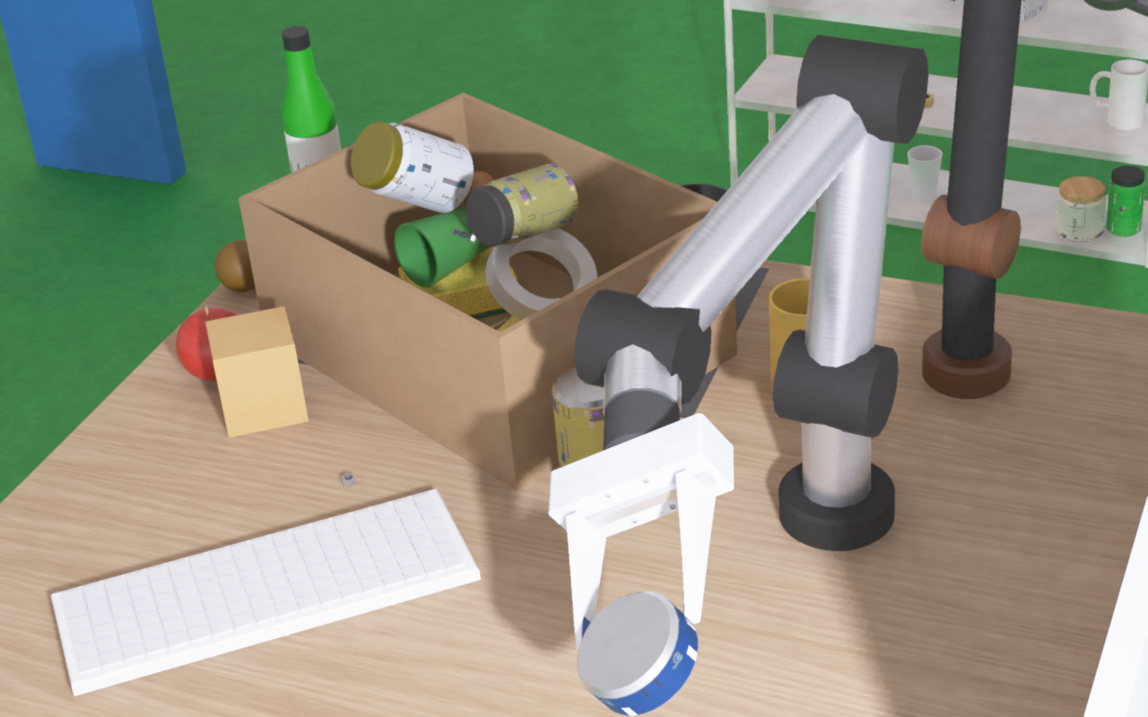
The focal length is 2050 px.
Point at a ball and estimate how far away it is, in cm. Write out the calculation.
Location: (235, 267)
Edge pixels: (228, 242), (237, 291)
Span in pixels = sqrt((237 - 228)^2 + (291 - 242)^2) = 50 px
Physical span ≈ 5.3 cm
Distance = focal length * physical span / span in pixels = 2050 * 5.3 / 50 = 217.3 cm
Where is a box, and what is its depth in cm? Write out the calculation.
Location: (256, 371)
Edge pixels: (246, 314), (269, 428)
Span in pixels = sqrt((269 - 246)^2 + (428 - 314)^2) = 116 px
Physical span ≈ 11.5 cm
Distance = focal length * physical span / span in pixels = 2050 * 11.5 / 116 = 203.2 cm
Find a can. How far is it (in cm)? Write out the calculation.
Location: (637, 653)
Edge pixels: (595, 695), (680, 610)
Span in pixels = sqrt((680 - 595)^2 + (695 - 610)^2) = 120 px
Physical span ≈ 8.3 cm
Distance = focal length * physical span / span in pixels = 2050 * 8.3 / 120 = 141.8 cm
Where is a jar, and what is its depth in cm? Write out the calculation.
Location: (522, 205)
Edge pixels: (468, 223), (575, 187)
Span in pixels = sqrt((575 - 468)^2 + (223 - 187)^2) = 113 px
Physical span ≈ 11.4 cm
Distance = focal length * physical span / span in pixels = 2050 * 11.4 / 113 = 206.8 cm
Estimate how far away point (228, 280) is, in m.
2.219
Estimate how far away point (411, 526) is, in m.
1.851
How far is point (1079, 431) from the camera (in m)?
1.922
